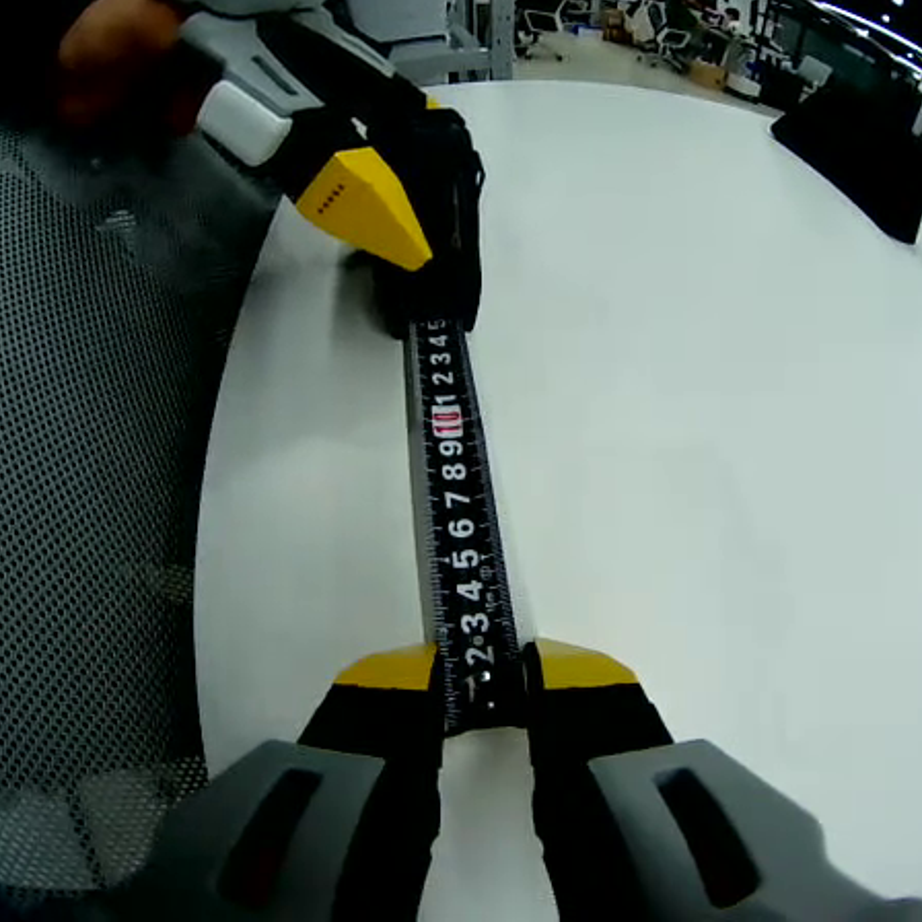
Looking at the black tape measure, how wide is it, in centimeters?
about 2.5cm
Give the depth of the black tape measure relative to the camera. I need it in centimeters.
about 12.8cm
